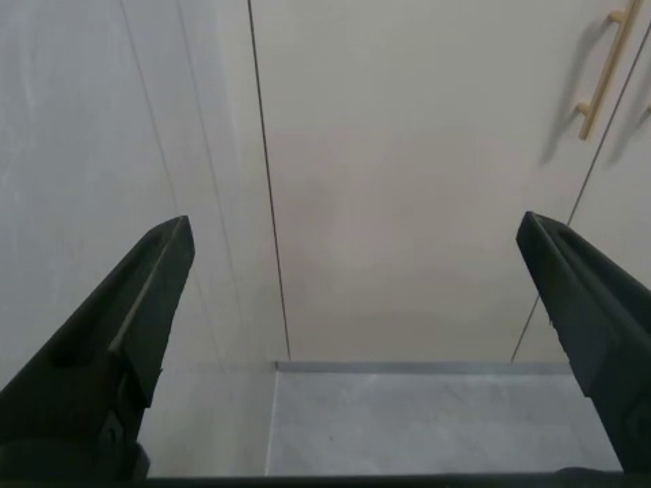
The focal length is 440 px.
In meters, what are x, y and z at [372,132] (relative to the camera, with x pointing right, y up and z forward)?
(0.050, 0.121, 0.477)

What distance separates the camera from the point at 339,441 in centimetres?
75.0

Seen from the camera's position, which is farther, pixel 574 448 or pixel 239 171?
pixel 574 448

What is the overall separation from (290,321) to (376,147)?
12.71 inches

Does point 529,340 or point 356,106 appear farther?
point 529,340

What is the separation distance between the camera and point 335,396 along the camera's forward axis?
0.798 m

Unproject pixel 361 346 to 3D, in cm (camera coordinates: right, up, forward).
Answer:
(5.9, -17.0, 72.7)

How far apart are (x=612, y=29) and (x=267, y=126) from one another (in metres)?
0.350

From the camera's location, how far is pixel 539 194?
53.0 centimetres

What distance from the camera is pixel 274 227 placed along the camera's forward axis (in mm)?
568

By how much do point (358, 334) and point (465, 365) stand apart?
24.3 cm

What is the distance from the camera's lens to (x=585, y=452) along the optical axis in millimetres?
730

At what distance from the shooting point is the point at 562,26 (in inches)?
16.04

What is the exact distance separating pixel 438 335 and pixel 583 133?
1.219 ft

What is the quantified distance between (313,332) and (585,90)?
48.8 cm

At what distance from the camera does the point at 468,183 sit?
1.706 feet

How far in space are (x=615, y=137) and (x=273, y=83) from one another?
38.0cm

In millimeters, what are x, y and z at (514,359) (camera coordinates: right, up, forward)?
(328, -201, 754)

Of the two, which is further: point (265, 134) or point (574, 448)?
point (574, 448)

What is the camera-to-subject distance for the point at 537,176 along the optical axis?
515 mm

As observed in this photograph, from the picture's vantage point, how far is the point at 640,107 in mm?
462
